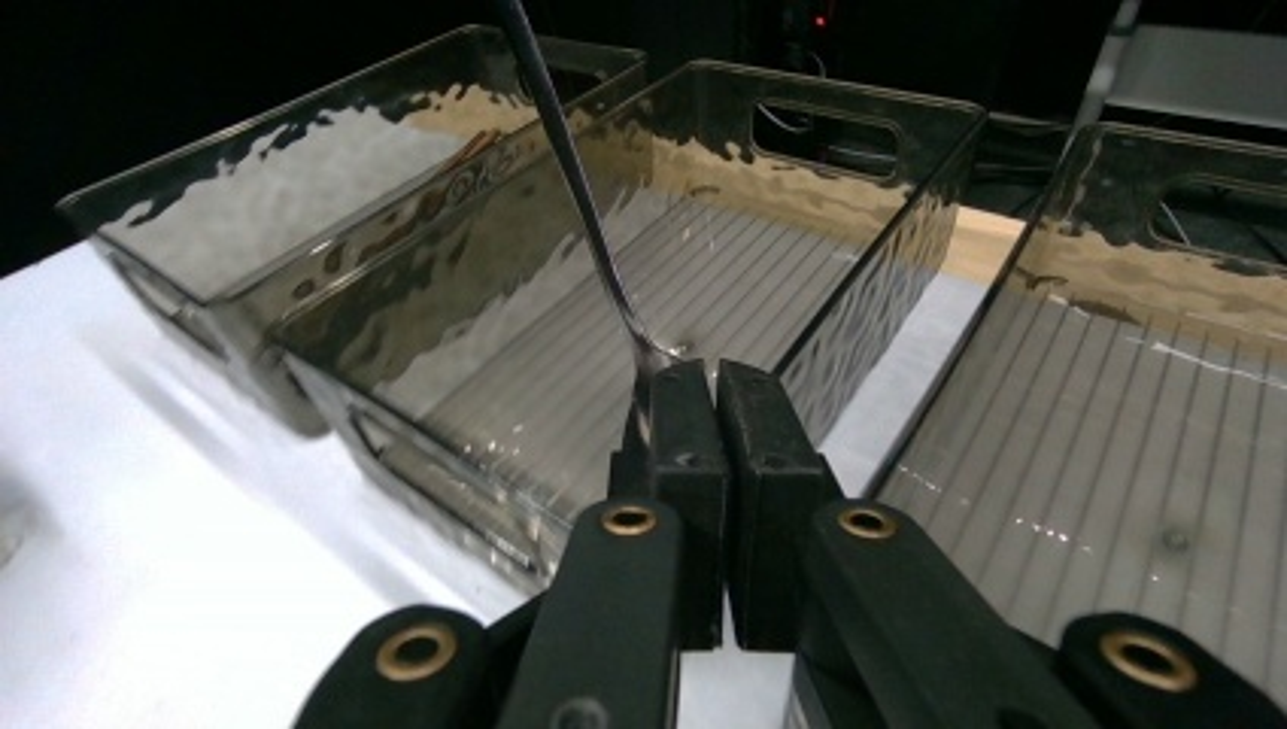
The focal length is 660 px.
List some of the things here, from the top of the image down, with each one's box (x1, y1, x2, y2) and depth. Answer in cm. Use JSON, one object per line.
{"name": "clear plastic bin", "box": [58, 27, 647, 434], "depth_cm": 36.2}
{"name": "clear plastic bin", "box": [276, 61, 983, 586], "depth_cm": 30.3}
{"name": "clear plastic bin", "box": [877, 125, 1287, 705], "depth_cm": 24.4}

